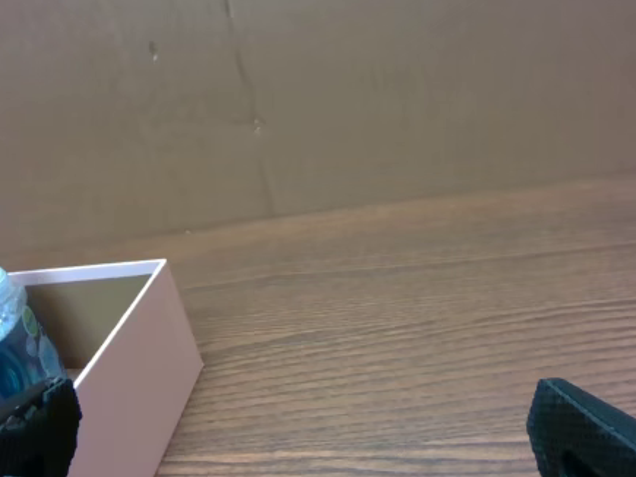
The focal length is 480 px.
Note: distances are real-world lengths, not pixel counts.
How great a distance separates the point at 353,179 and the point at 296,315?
237 millimetres

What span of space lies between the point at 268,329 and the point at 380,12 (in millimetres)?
366

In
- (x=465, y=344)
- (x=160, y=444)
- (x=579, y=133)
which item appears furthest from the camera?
(x=579, y=133)

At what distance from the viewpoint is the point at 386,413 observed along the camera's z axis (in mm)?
324

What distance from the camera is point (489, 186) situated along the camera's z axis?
24.23 inches

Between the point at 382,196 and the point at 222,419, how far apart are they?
0.372m

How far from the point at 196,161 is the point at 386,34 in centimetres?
27.9

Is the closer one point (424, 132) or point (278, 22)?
point (278, 22)

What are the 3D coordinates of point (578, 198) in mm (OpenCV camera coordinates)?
(300, -47, 559)

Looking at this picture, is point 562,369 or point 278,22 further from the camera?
point 278,22

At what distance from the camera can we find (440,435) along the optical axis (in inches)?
11.92

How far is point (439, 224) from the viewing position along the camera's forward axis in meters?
0.555

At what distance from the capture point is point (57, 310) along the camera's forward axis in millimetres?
382

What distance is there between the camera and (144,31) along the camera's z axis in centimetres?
53.7

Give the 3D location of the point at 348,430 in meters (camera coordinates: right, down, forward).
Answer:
(0.020, 0.127, 0.316)

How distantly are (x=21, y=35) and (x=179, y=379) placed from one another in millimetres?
467

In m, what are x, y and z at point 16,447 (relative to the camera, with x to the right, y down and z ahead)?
(-0.049, 0.034, 0.075)

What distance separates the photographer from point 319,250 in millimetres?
542

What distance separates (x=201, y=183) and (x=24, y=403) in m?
0.565

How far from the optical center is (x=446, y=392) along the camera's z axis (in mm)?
332

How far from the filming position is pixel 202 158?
0.607m

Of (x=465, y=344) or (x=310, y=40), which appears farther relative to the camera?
(x=310, y=40)

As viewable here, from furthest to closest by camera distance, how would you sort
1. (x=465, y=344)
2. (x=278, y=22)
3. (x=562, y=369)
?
(x=278, y=22) > (x=465, y=344) > (x=562, y=369)
